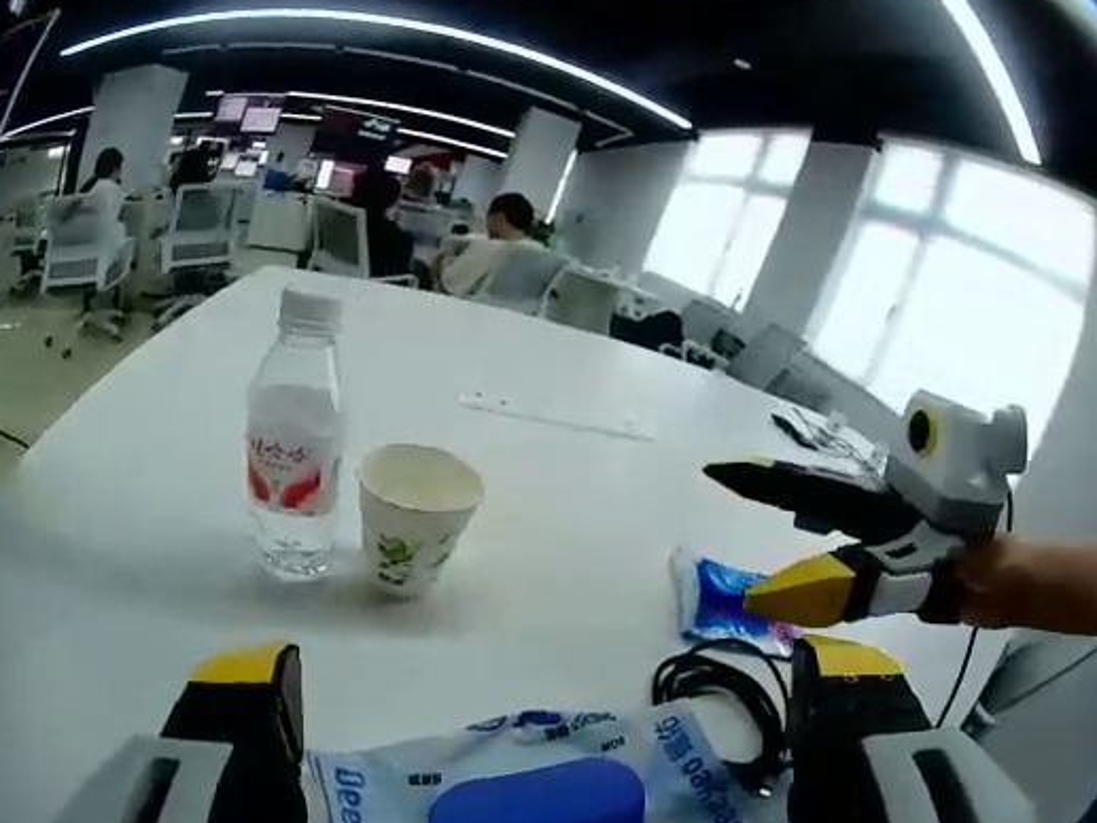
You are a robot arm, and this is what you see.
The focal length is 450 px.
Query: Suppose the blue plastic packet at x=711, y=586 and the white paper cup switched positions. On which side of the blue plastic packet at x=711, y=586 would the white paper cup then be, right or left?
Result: Right.
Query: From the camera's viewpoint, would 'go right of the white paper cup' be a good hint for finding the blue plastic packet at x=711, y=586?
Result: Yes.
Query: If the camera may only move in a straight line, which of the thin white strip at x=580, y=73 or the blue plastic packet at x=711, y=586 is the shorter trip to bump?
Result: The blue plastic packet.
